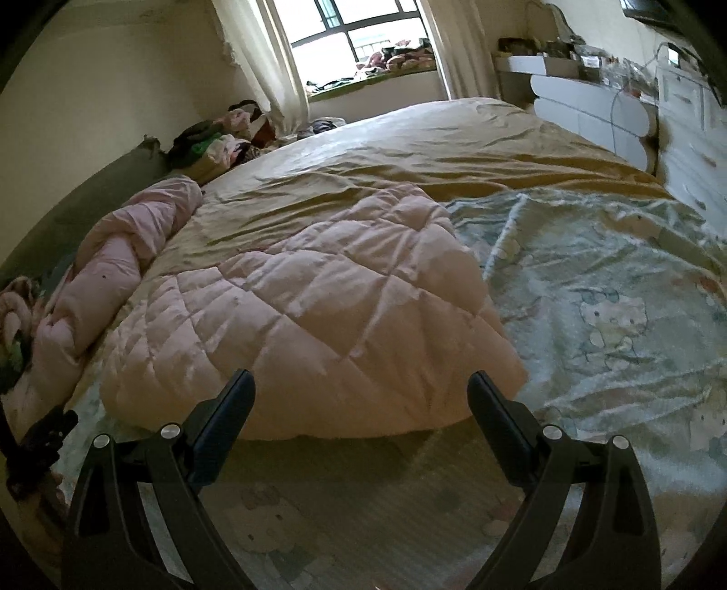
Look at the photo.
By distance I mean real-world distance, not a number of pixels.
The direct distance between point [445, 99] and point [185, 297] works out to 2.687 meters.
From the viewpoint of this photo, point [445, 99] is 2.027 meters away.
Point [314, 182] appears at a camera distance of 0.730 meters.
Measured from the camera, point [185, 297] is 0.348 meters away.
A straight line from point [550, 228] to point [314, 182] would be 0.616 meters long.
Of point [523, 167] and point [550, 228], nearest the camera position is point [550, 228].
From the camera's viewpoint, the farther of point [492, 503] and point [441, 159] is point [441, 159].
The segment joining point [492, 503] and point [441, 159] has a length of 0.641 meters.
